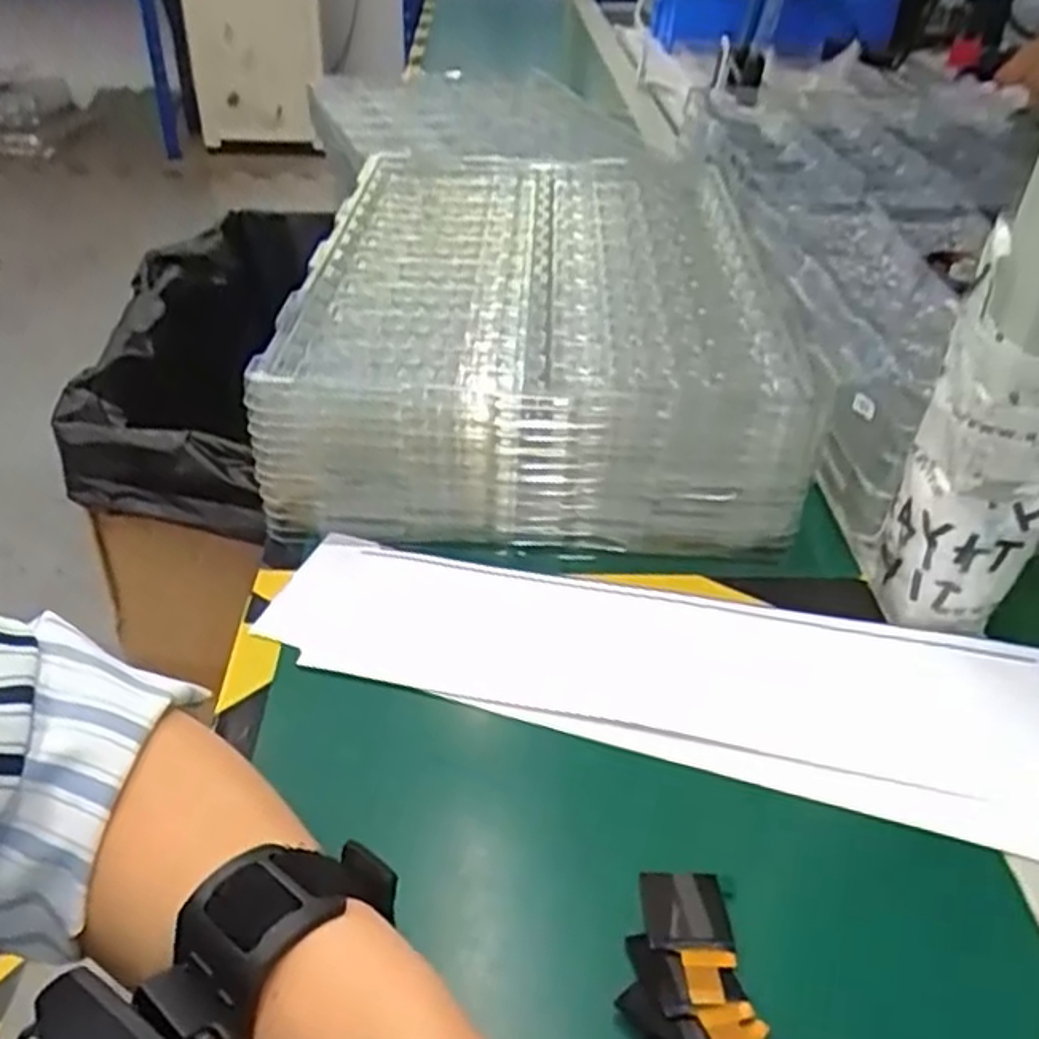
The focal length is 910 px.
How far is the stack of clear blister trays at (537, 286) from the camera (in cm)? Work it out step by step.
Edges: (243, 384), (828, 384)
Physical size ≈ 36.9 cm
Apparent size = 828 − 243 = 585 px
Distance from the camera = focal length × physical size ÷ apparent size = 910 × 36.9 ÷ 585 = 57.4 cm
